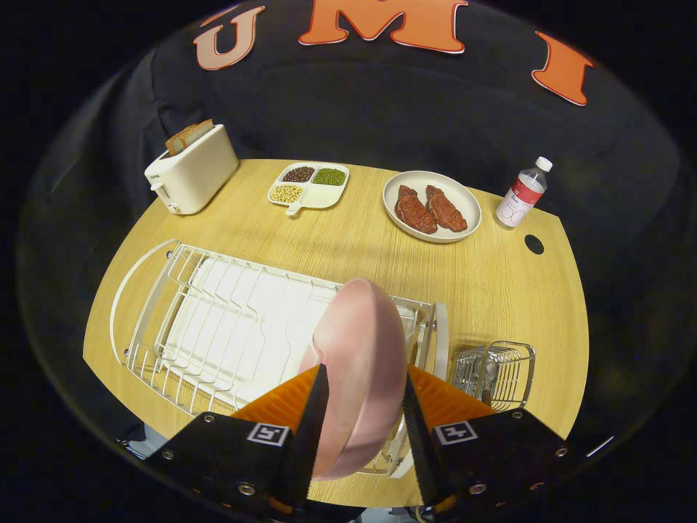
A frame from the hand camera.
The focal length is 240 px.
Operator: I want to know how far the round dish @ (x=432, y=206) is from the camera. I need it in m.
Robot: 0.415 metres.
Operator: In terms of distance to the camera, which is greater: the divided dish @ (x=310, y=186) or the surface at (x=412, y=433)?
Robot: The divided dish @ (x=310, y=186).
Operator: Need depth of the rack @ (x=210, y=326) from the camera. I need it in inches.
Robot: 12.1 inches.
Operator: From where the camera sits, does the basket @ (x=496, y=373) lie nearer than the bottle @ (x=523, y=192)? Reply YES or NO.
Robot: YES.
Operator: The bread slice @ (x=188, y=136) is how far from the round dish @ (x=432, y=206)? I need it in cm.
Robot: 53.6 centimetres.
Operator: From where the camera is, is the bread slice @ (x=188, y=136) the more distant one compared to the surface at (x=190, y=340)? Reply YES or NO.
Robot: YES.
